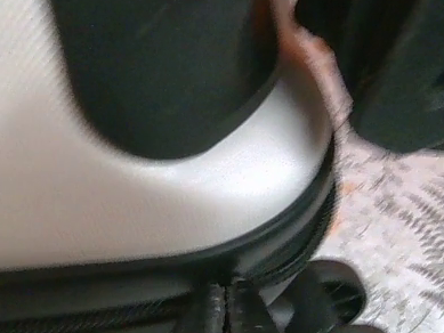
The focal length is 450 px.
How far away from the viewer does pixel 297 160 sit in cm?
9.8

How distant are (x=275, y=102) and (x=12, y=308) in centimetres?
7.0

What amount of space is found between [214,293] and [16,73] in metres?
0.052

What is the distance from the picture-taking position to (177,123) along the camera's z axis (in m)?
0.076

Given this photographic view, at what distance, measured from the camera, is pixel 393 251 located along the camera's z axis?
284 mm

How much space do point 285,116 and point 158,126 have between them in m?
0.034

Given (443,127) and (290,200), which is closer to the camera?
(443,127)

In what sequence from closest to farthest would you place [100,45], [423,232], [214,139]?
[100,45] → [214,139] → [423,232]

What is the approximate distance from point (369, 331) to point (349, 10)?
0.497ft

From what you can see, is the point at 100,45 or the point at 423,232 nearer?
the point at 100,45

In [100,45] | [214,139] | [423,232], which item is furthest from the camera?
[423,232]

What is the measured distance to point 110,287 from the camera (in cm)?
9.3

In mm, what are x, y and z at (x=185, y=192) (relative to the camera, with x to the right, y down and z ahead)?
(-7, 5, 84)

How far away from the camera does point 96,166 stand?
0.246 ft

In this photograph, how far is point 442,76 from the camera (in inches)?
2.80

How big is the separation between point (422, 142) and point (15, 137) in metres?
0.070

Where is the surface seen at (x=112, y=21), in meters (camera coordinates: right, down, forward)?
(-0.015, -0.020, 0.059)

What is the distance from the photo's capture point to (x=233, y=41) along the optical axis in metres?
0.073

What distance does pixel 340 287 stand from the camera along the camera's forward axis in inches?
8.05

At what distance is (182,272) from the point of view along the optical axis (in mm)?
94

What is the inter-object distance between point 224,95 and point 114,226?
32mm

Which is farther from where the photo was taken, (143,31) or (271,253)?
(271,253)

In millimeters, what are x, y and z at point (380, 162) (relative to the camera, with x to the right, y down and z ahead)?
(124, -3, 350)
